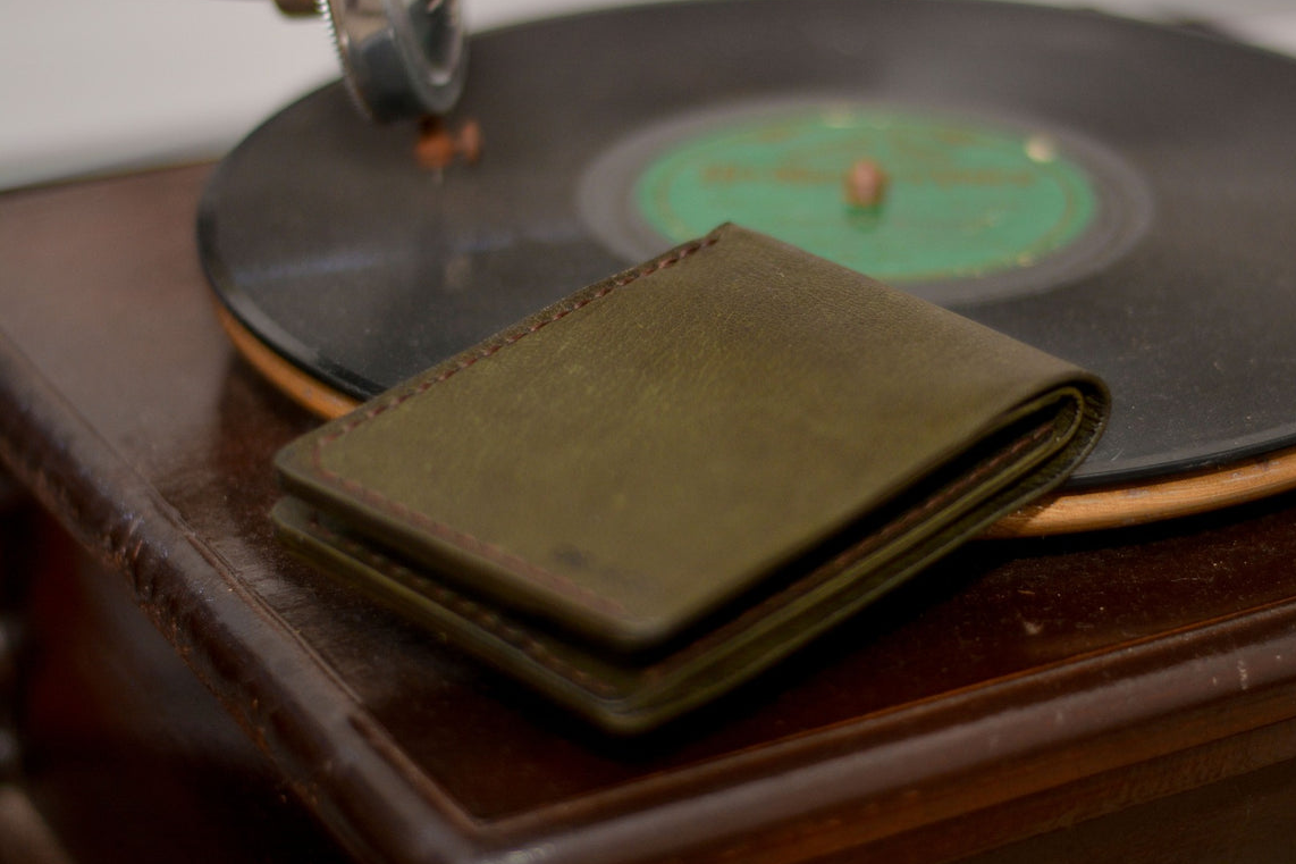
The green record label is how far from the camera? Round it.
51 centimeters
Give the range difference of point 1096,210 relative to point 415,327. Round it.
7 centimeters
In this picture, how far from the camera is the bifold wallet at pixel 681,469? Round it.
36 centimeters
Please compute the straight-line distance between the bifold wallet at pixel 681,469 and the green record label at pixel 876,191. Round it.
16 centimeters
How far from the camera would you say point 569,326 is? Round it.
39 centimeters
Looking at this photo, what's the depth of point 1096,547? Round it.
41 centimeters
how far is it point 569,326 to point 1096,547
Round it.
9 centimeters
What is the Euclidean distance between point 415,327 and point 1096,210? Round it.
15 centimeters
